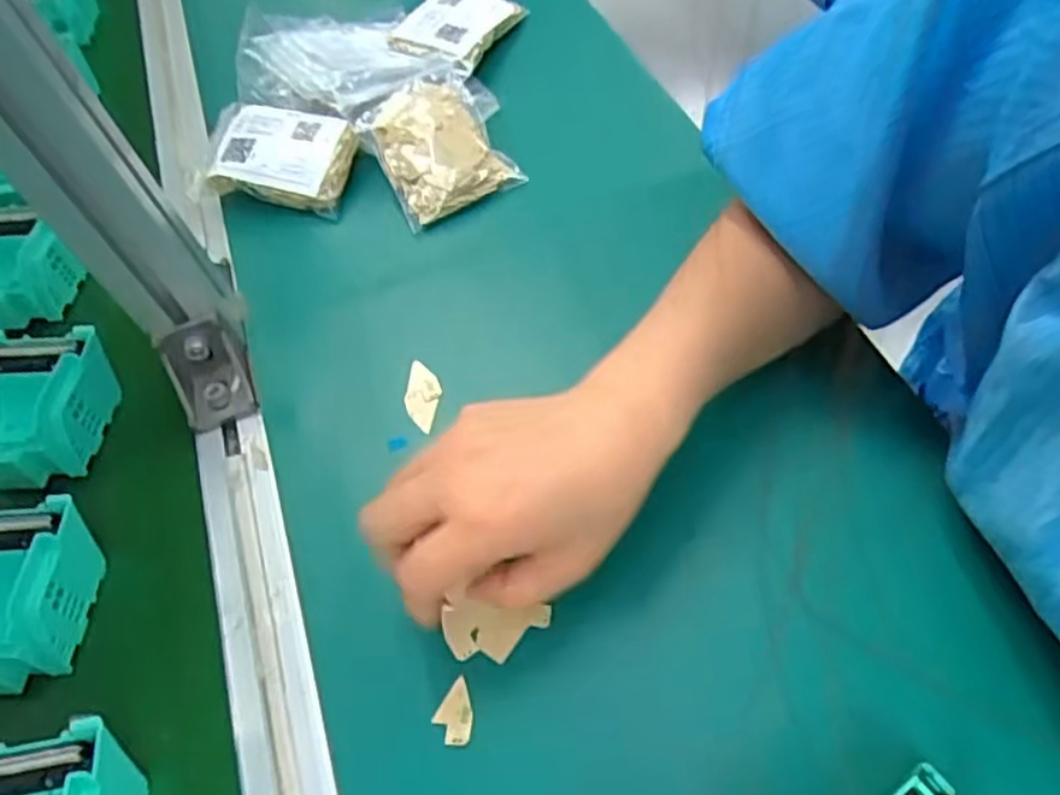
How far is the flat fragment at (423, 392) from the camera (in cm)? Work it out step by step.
Edge pixels: (415, 360), (428, 434)
True size ≈ 4.0 cm
Size in the image = √((428 − 415)² + (434 − 360)²) = 75 px
Focal length ≈ 800 px
Distance = focal length × true size ÷ size in the image = 800 × 4.0 ÷ 75 = 42.7 cm
